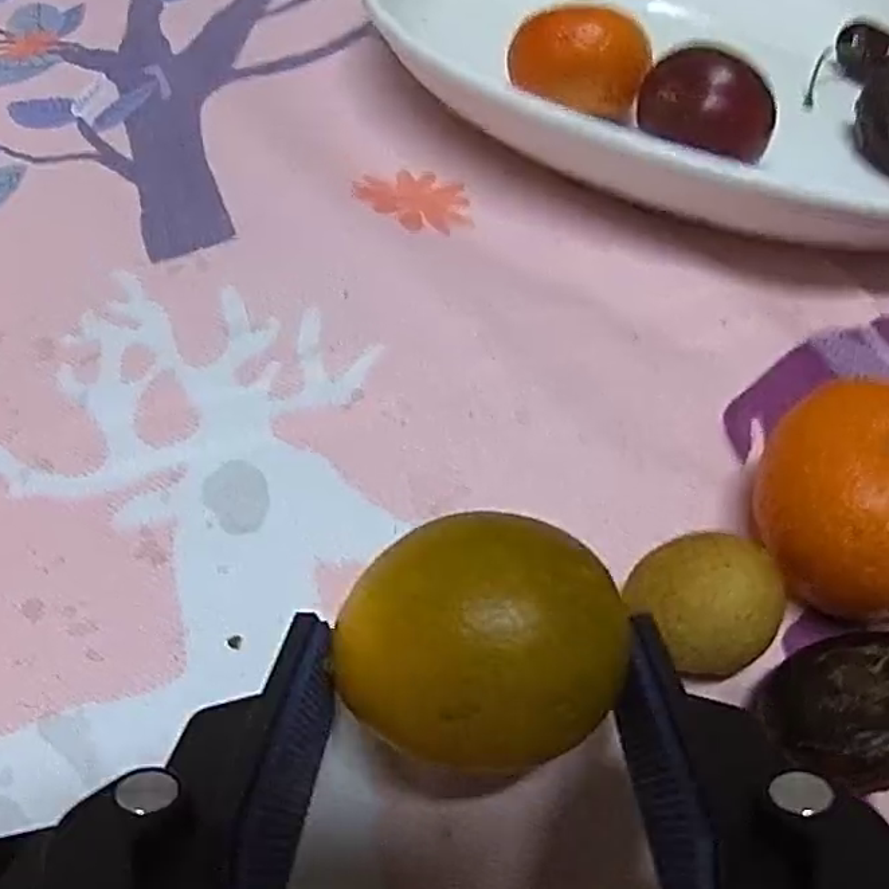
Prompt: If the two objects were actually the same size, which would look bigger in the image, the yellow-green citrus fruit seen at [480, 639] or the tangerine seen at [580, 59]?
Response: the yellow-green citrus fruit

Prompt: Exchanging the plum with the yellow-green citrus fruit seen at [480, 639], does the yellow-green citrus fruit seen at [480, 639] travel toward the image's right or left side?
Response: right

Prompt: If you scatter-plot the objects' pixel coordinates on matplotlib's default y-up axes without inverting them, which of the plum or the yellow-green citrus fruit seen at [480, 639] is plotted higher?
Response: the yellow-green citrus fruit

Prompt: After a pan to centre the plum that stops halfway, on which side of centre does the plum remain, left or right?
Response: right

Prompt: If a spotlight sweeping sideways lit the yellow-green citrus fruit seen at [480, 639] first and then the cherry seen at [869, 49], which way was it moving, left or right?
Response: right

Prompt: If the tangerine seen at [580, 59] drifted to the left in the image, would it gain clearance from the cherry seen at [869, 49]?
Response: yes

